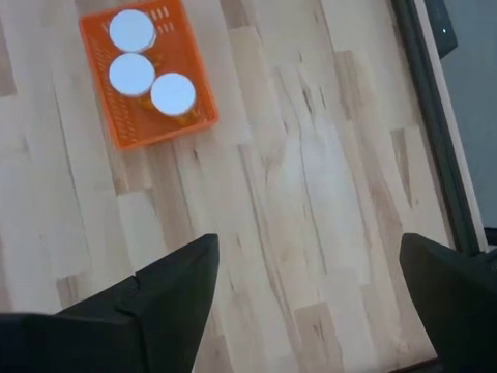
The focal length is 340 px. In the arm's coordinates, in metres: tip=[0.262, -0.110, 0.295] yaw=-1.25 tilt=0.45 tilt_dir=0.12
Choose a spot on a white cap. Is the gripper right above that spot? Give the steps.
White cap: at (172, 89)
Going straight down, the gripper lands at: (262, 224)
Error right in the image ≈ -0.098 m
Error up in the image ≈ 0.139 m
Image right, in the arm's axes = (cos(yaw), sin(yaw)) = (cos(-1.25), sin(-1.25)) = (0.315, -0.949)
Image up, in the arm's axes = (-sin(yaw), cos(yaw)) = (0.949, 0.315)
Move = error right × image right + error up × image up = -0.098 × (0.315, -0.949) + 0.139 × (0.949, 0.315) = (0.101, 0.137) m
New position = tip + move = (0.262, -0.110) + (0.101, 0.137) = (0.363, 0.027) m
Distance to move = √(0.101² + 0.137²) = 0.170 m
Lined up (within 0.02 m)? 0.170 ≥ 0.02, so no
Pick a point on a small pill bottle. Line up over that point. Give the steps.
Small pill bottle: at (134, 35)
Going straight down, the gripper lands at: (262, 224)
Error right in the image ≈ -0.140 m
Error up in the image ≈ 0.195 m
Image right, in the arm's axes = (cos(yaw), sin(yaw)) = (cos(-1.25), sin(-1.25)) = (0.315, -0.949)
Image up, in the arm's axes = (-sin(yaw), cos(yaw)) = (0.949, 0.315)
Move = error right × image right + error up × image up = -0.140 × (0.315, -0.949) + 0.195 × (0.949, 0.315) = (0.141, 0.194) m
New position = tip + move = (0.262, -0.110) + (0.141, 0.194) = (0.403, 0.084) m
Distance to move = √(0.141² + 0.194²) = 0.240 m
Lined up to begin with (within 0.02 m)? 0.240 ≥ 0.02, so no
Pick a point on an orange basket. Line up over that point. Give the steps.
Orange basket: at (140, 125)
Going straight down, the gripper lands at: (262, 224)
Error right in the image ≈ -0.151 m
Error up in the image ≈ 0.119 m
Image right, in the arm's axes = (cos(yaw), sin(yaw)) = (cos(-1.25), sin(-1.25)) = (0.315, -0.949)
Image up, in the arm's axes = (-sin(yaw), cos(yaw)) = (0.949, 0.315)
Move = error right × image right + error up × image up = -0.151 × (0.315, -0.949) + 0.119 × (0.949, 0.315) = (0.065, 0.181) m
New position = tip + move = (0.262, -0.110) + (0.065, 0.181) = (0.327, 0.071) m
Distance to move = √(0.065² + 0.181²) = 0.192 m
Lined up to begin with (within 0.02 m)? 0.192 ≥ 0.02, so no
